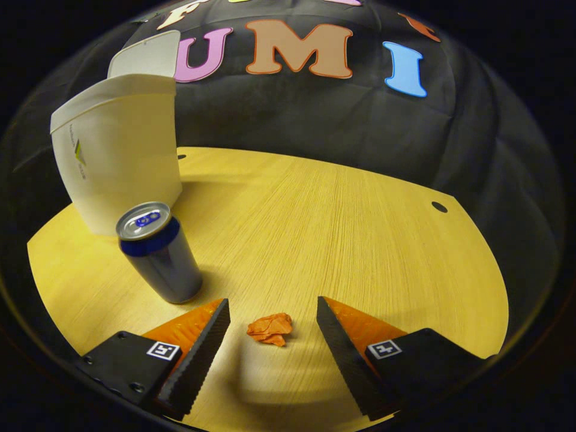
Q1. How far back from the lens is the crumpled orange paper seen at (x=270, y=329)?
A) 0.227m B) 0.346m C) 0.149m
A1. C)

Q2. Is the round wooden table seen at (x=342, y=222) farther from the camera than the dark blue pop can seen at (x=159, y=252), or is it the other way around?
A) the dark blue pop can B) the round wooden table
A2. B)

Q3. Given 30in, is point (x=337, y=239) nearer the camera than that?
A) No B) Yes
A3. B)

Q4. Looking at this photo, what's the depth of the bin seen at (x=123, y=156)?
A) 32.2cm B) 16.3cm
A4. B)

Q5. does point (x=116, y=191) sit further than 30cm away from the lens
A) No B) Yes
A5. A)

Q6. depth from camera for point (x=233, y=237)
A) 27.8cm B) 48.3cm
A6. A)

